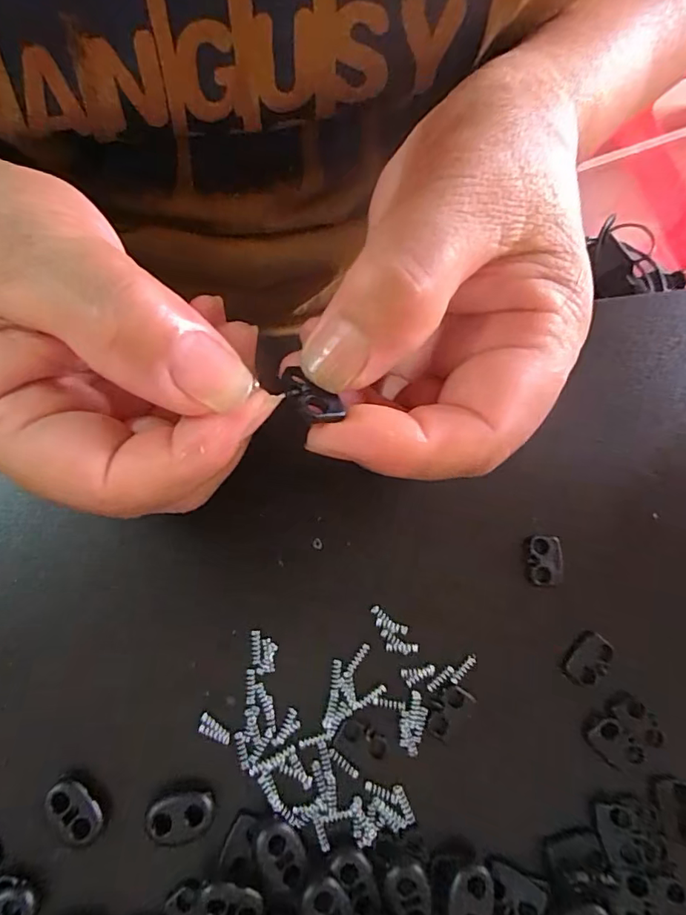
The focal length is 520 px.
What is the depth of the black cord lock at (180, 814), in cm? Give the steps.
Edge pixels: (145, 817), (213, 817)
True size ≈ 2.1 cm
Apparent size = 213 - 145 = 68 px
Depth = focal length * true size / apparent size = 520 * 2.1 / 68 = 16.1 cm
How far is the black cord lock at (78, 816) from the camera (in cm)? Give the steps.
Edge pixels: (56, 783), (92, 842)
True size ≈ 2.2 cm
Apparent size = sqrt((92 - 56)^2 + (842 - 783)^2) = 69 px
Depth = focal length * true size / apparent size = 520 * 2.2 / 69 = 16.6 cm
